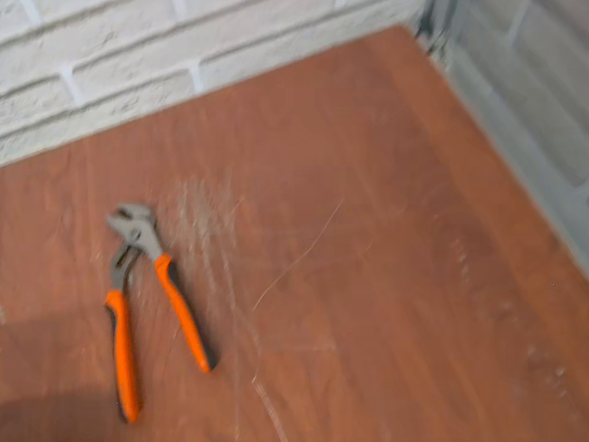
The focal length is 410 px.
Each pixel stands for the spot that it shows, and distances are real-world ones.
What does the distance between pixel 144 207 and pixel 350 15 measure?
1.014ft

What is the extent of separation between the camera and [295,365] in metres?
0.321

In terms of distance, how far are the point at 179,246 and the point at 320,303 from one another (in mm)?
141

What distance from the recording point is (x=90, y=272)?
14.50 inches

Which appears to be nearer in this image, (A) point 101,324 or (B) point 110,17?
(A) point 101,324

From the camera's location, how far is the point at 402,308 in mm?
347

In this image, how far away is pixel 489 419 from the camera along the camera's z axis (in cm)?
30.4

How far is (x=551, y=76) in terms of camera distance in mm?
397

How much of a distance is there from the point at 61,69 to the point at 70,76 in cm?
1.1

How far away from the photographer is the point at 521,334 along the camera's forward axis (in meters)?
0.336

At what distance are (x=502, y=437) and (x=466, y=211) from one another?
169mm

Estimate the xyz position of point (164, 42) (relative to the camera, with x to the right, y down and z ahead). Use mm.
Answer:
(-146, -182, 451)

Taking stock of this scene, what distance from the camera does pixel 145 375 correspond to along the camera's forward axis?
0.314 m

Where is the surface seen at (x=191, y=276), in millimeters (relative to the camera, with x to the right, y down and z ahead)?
(-96, 47, 363)

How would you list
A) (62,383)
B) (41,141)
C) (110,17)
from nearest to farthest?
(62,383), (110,17), (41,141)

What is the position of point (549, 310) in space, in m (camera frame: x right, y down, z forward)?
(0.179, 0.064, 0.346)

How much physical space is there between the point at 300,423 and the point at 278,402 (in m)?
0.021

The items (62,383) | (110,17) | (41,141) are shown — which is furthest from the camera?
(41,141)

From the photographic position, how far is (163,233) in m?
0.391

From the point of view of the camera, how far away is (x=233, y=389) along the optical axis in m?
0.310

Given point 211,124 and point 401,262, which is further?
point 211,124

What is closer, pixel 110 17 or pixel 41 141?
pixel 110 17

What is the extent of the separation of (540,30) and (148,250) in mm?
368
